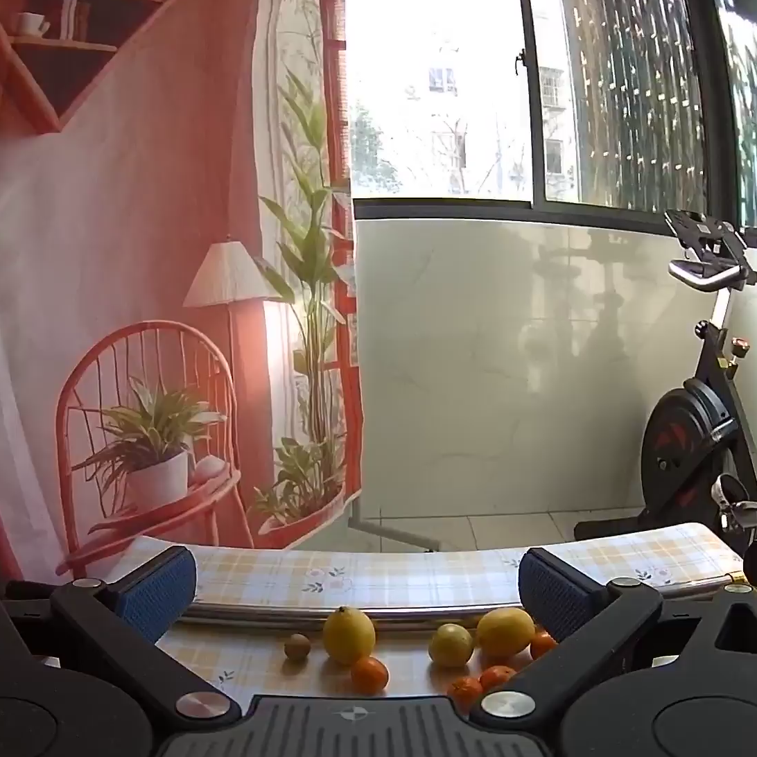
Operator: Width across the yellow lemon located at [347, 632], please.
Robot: About 5.4 cm
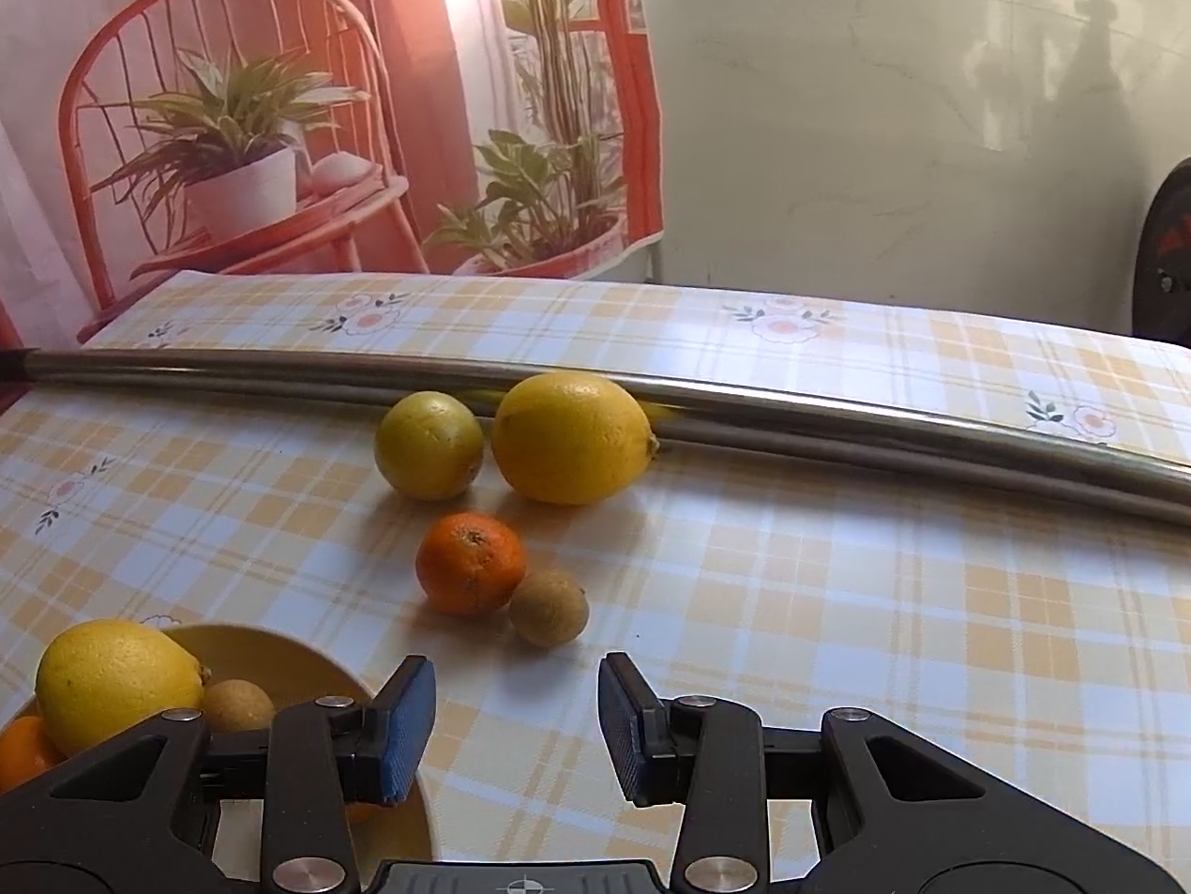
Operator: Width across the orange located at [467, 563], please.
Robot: About 3.7 cm
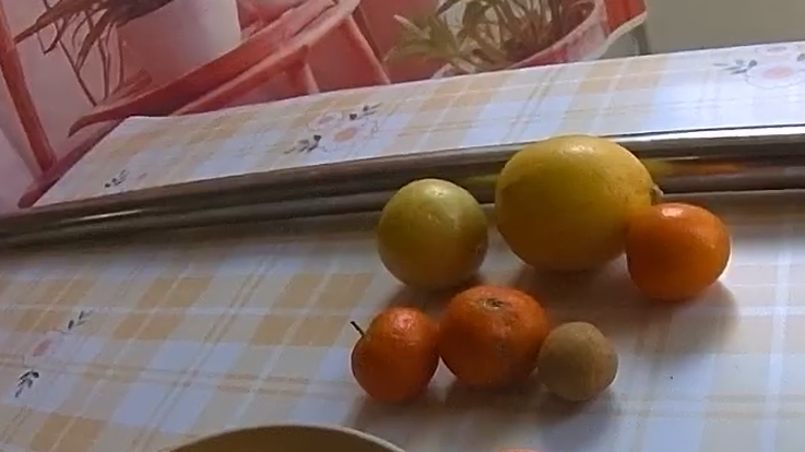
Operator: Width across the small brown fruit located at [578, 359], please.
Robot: About 2.6 cm
